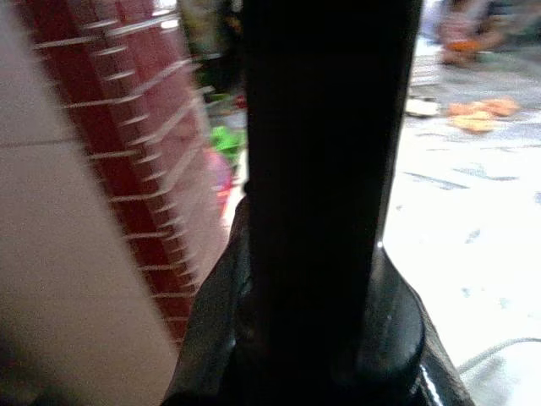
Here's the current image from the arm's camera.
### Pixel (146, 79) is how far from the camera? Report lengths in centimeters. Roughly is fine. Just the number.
34

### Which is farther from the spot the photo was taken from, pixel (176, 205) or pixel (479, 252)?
pixel (479, 252)

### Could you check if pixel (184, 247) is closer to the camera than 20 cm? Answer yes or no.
no

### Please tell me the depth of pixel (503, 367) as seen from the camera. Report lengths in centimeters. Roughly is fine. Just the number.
82

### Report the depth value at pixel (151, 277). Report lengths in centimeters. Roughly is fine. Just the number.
45

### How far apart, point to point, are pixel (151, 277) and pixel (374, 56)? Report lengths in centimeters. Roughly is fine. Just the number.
46

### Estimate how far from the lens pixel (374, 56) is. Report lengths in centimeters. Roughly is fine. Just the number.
5

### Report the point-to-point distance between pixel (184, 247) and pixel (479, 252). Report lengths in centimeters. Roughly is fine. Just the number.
104

